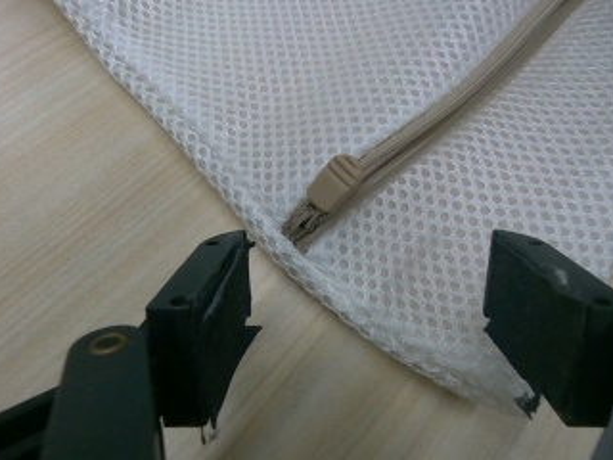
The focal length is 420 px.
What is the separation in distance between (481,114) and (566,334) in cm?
10.6

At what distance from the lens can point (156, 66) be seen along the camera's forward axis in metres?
0.16

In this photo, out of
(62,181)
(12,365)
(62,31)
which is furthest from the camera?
(62,31)

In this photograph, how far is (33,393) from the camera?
0.11 metres

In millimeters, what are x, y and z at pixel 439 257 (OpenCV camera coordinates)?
(41, 9, 127)

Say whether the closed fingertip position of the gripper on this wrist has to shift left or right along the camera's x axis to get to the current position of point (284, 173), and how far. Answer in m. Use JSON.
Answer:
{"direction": "left", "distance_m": 0.025}

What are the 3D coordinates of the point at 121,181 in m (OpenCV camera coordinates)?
(-0.059, -0.016, 0.137)

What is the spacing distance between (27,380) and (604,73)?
0.22 metres

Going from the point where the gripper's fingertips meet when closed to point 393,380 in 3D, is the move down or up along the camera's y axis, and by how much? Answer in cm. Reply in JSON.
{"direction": "down", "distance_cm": 3.5}

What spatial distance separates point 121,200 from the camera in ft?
0.44

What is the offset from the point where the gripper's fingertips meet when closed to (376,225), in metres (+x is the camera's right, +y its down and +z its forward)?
(0.005, -0.009, 0.019)

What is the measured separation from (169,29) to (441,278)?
0.451ft

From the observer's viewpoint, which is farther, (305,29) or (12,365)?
(305,29)

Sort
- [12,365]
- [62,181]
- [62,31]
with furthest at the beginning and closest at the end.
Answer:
[62,31]
[62,181]
[12,365]

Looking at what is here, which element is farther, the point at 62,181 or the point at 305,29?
the point at 305,29

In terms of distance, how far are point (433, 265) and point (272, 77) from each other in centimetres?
9.1

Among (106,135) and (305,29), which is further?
(305,29)

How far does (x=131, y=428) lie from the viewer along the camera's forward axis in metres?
0.05

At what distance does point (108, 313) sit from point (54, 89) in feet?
0.28

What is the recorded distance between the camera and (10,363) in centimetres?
11.4

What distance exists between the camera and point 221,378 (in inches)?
3.13

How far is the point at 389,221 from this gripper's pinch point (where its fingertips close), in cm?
2.4

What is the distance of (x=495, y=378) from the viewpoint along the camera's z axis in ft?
0.37

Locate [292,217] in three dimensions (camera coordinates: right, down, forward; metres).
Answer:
(-0.004, -0.004, 0.132)

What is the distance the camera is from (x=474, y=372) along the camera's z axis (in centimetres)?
11.3

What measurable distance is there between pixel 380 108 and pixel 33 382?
13.2 cm

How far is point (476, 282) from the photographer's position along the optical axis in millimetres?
122
